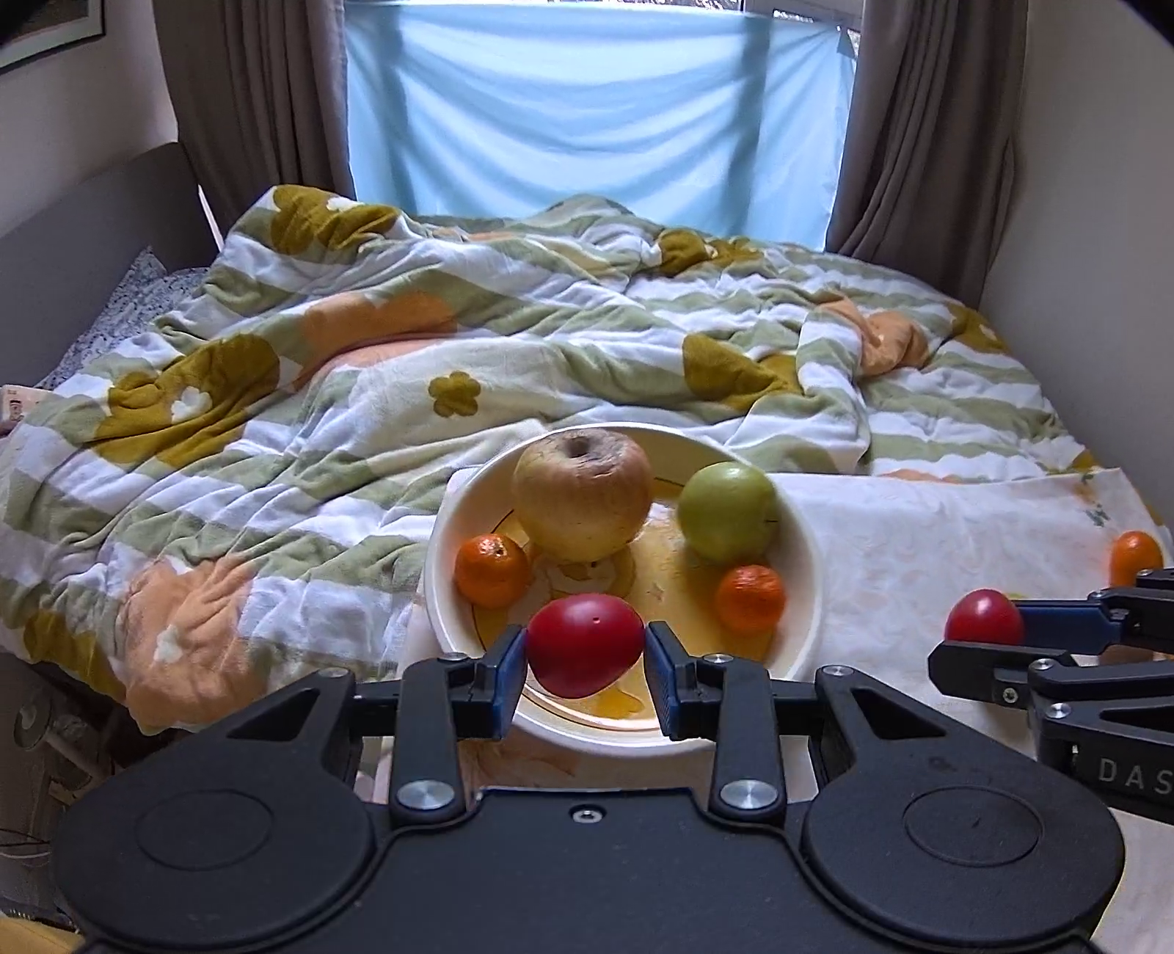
(1) Scanning this photo from bottom to top, which of the red fruit located at x=585, y=644 or the big yellowish apple located at x=582, y=495 do you reach last?
Solution: The big yellowish apple
(2) If someone wrongly assumed the big yellowish apple located at x=582, y=495 and the red fruit located at x=585, y=644 were equally far from the camera, would they underestimate or overestimate how big the big yellowish apple located at x=582, y=495 is compared with the red fruit located at x=585, y=644?
Solution: Underestimate
